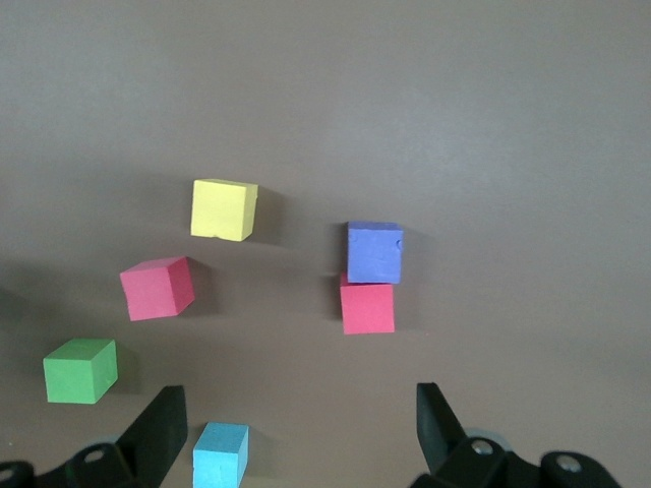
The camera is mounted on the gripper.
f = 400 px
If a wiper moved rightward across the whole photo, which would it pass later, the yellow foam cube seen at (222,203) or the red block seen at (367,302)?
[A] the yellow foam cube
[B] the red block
B
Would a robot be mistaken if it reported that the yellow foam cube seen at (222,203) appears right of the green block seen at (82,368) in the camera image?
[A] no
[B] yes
A
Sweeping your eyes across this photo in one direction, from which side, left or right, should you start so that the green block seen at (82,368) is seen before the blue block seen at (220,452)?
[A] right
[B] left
B
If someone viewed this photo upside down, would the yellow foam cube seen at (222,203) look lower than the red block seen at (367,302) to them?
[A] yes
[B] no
A
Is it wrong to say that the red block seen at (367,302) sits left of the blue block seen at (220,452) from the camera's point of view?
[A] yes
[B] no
A
